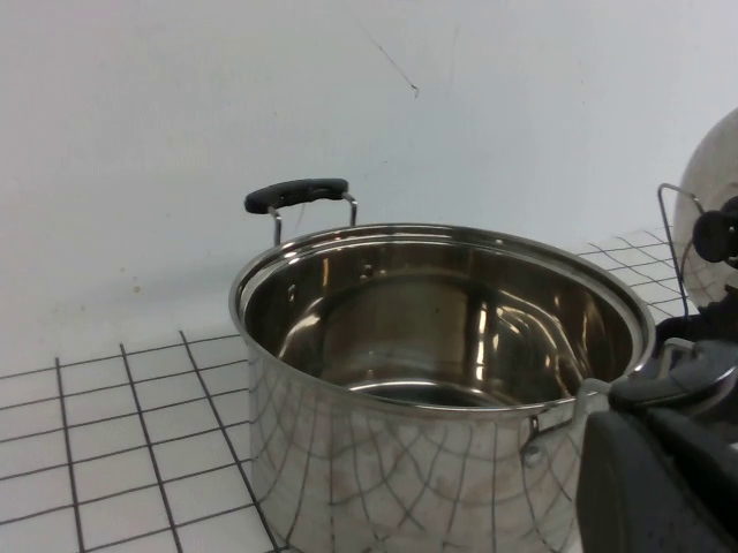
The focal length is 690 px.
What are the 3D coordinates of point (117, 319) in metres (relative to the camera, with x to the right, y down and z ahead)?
(-0.205, 0.028, 0.579)

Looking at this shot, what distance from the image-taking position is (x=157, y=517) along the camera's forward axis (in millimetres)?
420

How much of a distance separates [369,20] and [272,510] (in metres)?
0.386

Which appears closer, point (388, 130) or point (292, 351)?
point (292, 351)

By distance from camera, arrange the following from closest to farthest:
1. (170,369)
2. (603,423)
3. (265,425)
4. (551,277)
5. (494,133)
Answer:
(603,423) < (265,425) < (551,277) < (170,369) < (494,133)

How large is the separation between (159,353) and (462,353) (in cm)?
25.5

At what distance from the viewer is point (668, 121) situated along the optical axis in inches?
30.87

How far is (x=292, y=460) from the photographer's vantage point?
14.12 inches

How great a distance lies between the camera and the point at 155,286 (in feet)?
1.915

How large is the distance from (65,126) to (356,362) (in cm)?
26.7

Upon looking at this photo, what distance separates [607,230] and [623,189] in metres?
0.052

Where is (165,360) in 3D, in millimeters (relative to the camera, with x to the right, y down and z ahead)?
(-164, 61, 575)

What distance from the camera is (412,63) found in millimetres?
601

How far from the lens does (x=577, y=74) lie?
2.266ft

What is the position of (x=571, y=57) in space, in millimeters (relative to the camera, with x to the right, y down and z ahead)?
(200, -222, 677)

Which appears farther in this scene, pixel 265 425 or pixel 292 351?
pixel 292 351

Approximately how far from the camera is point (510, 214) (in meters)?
0.737

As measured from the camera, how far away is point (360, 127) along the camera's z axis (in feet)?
1.985

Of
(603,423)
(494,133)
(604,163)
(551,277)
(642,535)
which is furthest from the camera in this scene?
(604,163)

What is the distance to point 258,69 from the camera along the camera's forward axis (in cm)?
54.3

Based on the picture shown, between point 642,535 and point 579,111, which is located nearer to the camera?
point 642,535

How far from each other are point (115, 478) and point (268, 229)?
248 millimetres

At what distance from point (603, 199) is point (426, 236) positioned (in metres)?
0.390
